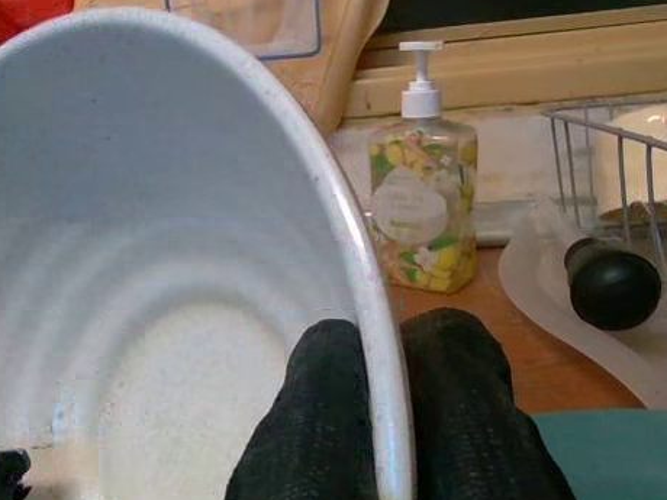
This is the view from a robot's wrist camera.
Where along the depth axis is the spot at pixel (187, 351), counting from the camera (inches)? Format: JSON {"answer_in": 5.7}
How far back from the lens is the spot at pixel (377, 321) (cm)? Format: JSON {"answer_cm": 6.4}
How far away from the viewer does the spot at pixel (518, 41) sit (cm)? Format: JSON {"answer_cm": 57.3}
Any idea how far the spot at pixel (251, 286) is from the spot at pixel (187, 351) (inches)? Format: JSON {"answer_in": 1.1}
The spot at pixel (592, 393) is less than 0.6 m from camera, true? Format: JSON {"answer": true}
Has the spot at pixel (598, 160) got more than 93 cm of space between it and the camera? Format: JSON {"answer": false}
